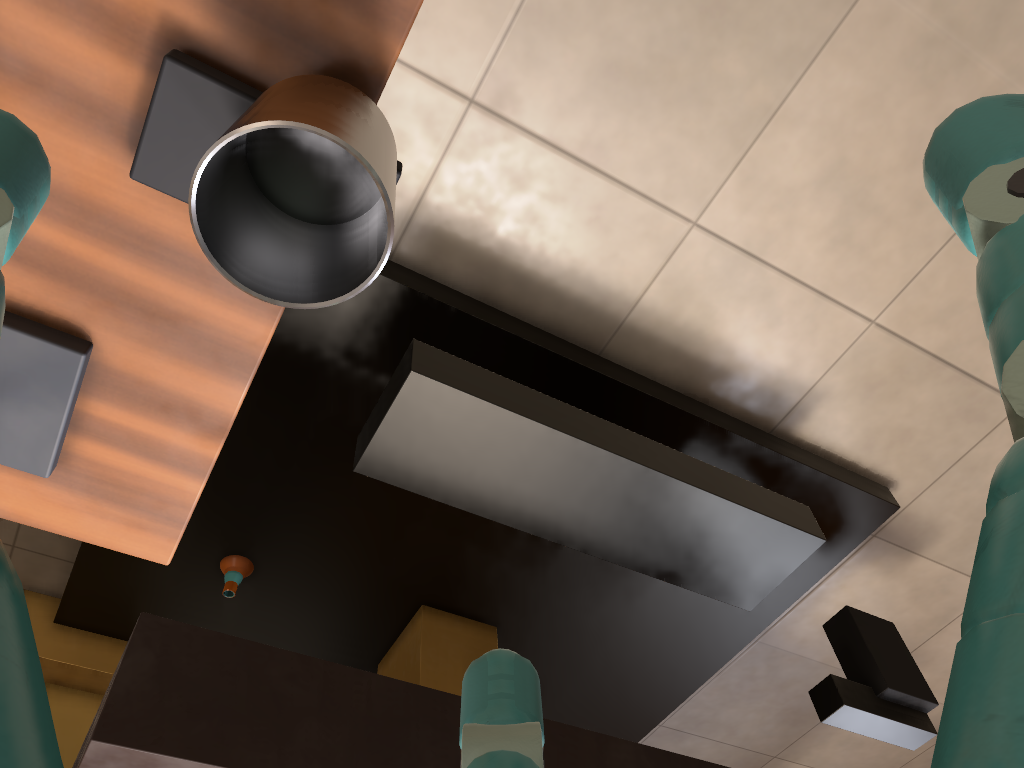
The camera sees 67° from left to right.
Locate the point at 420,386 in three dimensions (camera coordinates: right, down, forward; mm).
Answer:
(-123, 3, 1044)

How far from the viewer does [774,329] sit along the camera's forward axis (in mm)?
1363

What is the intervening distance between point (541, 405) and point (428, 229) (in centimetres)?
33.4

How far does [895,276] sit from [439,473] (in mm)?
839

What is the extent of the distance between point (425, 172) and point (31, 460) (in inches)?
33.19

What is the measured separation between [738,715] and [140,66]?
7.097 ft

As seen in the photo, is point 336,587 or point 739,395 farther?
point 336,587

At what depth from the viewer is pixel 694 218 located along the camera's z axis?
1.232 meters

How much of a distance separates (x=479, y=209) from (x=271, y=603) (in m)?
0.942

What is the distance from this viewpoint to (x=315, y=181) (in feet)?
1.051

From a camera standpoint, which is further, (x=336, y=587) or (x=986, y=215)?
(x=336, y=587)

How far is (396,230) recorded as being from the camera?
1211 mm

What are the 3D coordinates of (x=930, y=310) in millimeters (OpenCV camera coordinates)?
(734, -129, 1361)

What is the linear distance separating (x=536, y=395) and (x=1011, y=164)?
41.44 inches

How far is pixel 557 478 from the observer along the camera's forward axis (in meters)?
1.156

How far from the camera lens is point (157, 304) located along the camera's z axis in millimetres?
372

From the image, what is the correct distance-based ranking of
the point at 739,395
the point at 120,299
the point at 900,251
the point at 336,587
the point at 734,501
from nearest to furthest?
the point at 120,299
the point at 734,501
the point at 900,251
the point at 739,395
the point at 336,587

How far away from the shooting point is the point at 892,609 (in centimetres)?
184.6

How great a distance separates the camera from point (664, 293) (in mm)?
1307

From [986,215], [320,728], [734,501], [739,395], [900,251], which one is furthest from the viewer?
[739,395]

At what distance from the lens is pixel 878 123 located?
1.162m

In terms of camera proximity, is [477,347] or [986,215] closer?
[986,215]

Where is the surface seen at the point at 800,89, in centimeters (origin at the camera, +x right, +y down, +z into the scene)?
(41.9, -42.7, 112.5)
